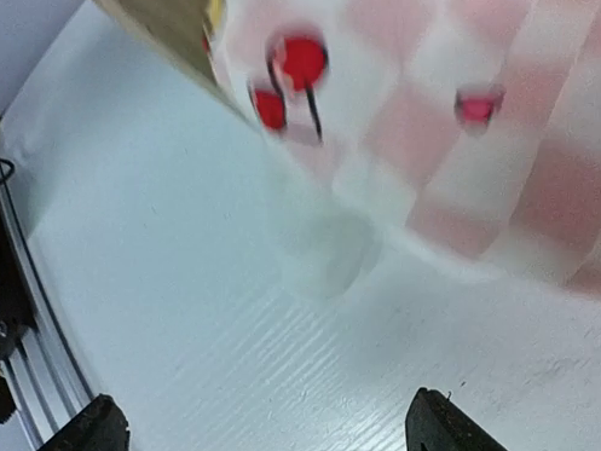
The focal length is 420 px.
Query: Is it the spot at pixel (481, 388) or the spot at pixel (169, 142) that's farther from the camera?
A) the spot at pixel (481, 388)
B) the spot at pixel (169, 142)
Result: B) the spot at pixel (169, 142)
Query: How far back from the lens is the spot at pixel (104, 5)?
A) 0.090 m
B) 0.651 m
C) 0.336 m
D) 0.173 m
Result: A) 0.090 m
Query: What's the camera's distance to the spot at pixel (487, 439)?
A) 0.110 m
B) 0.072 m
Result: B) 0.072 m
